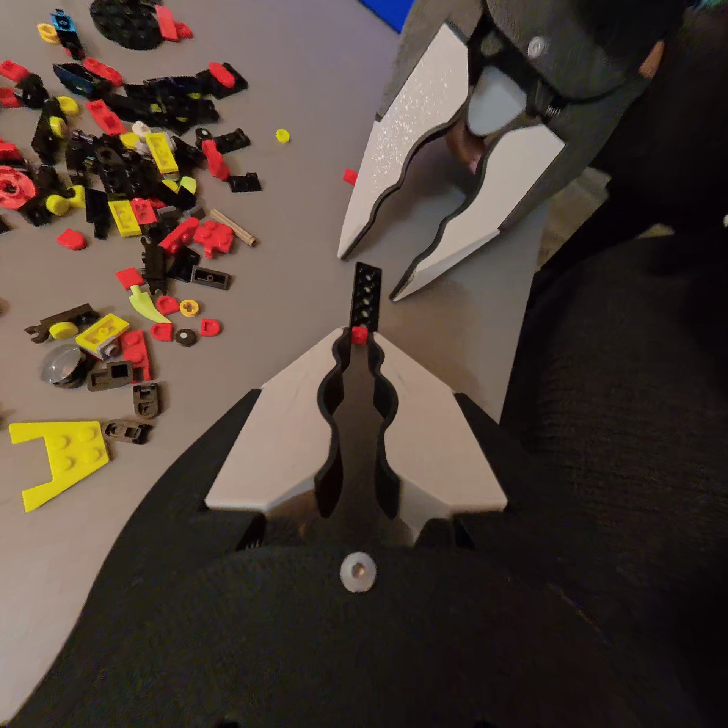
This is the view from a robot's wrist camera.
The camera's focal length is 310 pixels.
What is the distance between the camera and the small red brick at (359, 335)? (Unit: mm)
161 millimeters
What is the distance between the camera and the long black plate at (366, 296)? (Unit: mm)
177 millimeters
What is the distance between the camera and the spot at (609, 238)? (Unit: mm)
329 millimeters
What is the distance between the camera and the grey tabletop at (299, 220)? (Unit: mm)
177 millimeters
